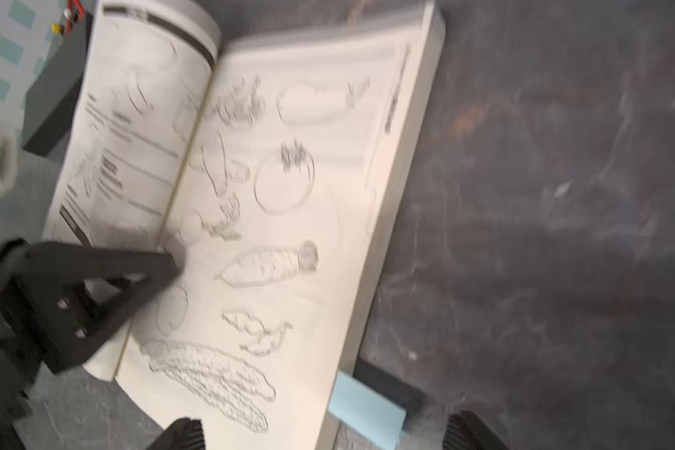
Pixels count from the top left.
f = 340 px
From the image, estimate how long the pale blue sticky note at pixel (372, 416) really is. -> 36 millimeters.
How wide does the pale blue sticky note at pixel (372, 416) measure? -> 21 millimeters.
